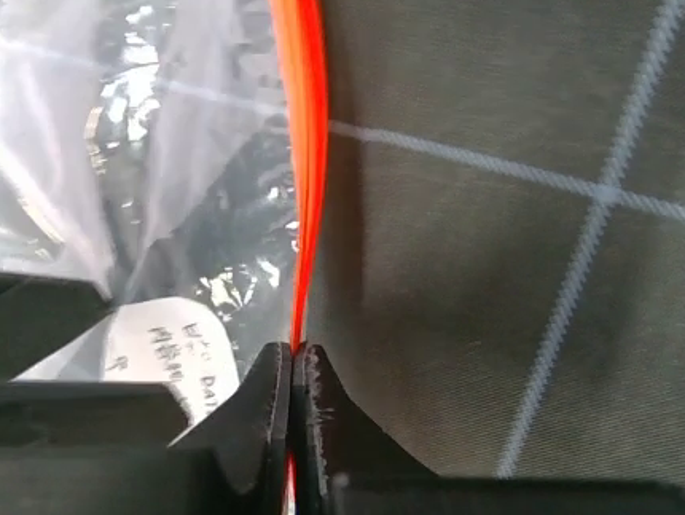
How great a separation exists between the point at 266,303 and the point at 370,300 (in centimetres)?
3.2

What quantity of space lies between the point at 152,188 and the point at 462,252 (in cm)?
10.1

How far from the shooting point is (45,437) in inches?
4.86

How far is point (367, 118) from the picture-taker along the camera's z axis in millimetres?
155

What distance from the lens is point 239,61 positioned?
17.2 cm

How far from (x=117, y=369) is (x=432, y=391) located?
0.099 meters

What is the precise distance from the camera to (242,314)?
0.585 ft

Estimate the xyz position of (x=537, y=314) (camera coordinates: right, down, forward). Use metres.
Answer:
(0.043, 0.013, 0.140)

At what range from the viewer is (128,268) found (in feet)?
0.654

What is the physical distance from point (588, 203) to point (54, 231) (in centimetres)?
17.3

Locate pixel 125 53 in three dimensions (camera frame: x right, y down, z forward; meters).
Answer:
(-0.068, -0.064, 0.194)

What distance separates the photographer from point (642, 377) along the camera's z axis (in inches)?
5.14

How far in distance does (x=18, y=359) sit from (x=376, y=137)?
0.132 metres

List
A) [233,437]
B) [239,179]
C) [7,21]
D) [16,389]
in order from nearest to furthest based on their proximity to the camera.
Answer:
1. [233,437]
2. [16,389]
3. [239,179]
4. [7,21]

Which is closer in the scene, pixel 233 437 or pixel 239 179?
pixel 233 437

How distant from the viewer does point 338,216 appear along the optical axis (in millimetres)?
162

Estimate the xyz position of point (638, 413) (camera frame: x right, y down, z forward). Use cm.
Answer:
(6.1, 3.3, 13.2)

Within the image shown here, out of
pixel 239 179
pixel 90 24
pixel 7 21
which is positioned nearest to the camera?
pixel 239 179

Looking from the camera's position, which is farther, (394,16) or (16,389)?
(394,16)

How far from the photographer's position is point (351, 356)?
0.541ft

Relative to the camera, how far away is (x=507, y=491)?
0.033 meters

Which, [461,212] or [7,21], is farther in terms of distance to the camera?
[7,21]

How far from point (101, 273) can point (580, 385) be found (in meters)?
0.151
